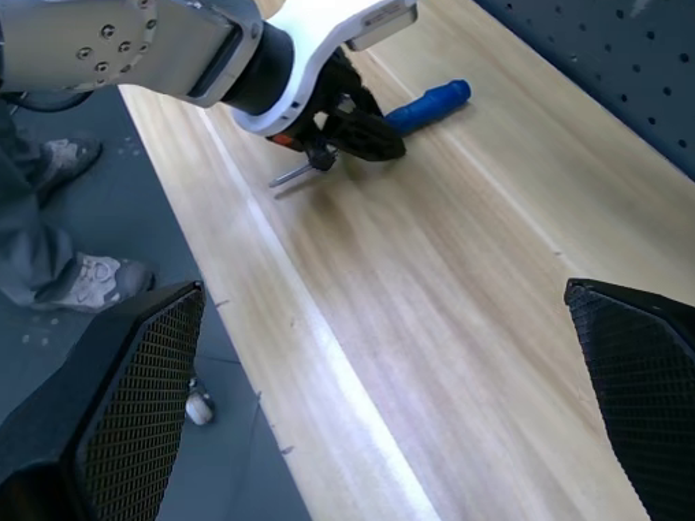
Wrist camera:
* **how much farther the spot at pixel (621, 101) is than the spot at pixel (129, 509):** 29.2 centimetres
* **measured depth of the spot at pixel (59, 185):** 131.5 centimetres
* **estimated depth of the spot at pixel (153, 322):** 7.8 centimetres
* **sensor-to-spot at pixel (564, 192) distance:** 34.3 centimetres
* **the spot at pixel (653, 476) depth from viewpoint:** 7.9 centimetres
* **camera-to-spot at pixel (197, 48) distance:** 24.1 centimetres
